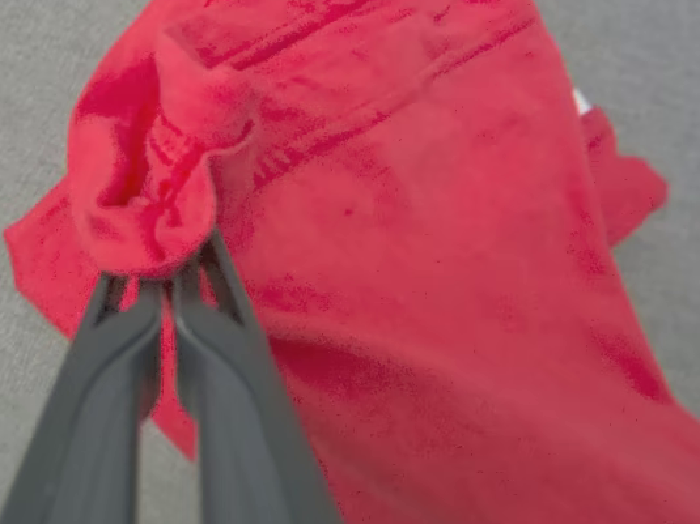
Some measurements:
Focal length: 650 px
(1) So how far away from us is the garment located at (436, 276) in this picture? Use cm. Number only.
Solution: 18.9
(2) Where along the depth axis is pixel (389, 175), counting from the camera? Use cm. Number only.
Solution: 19.3
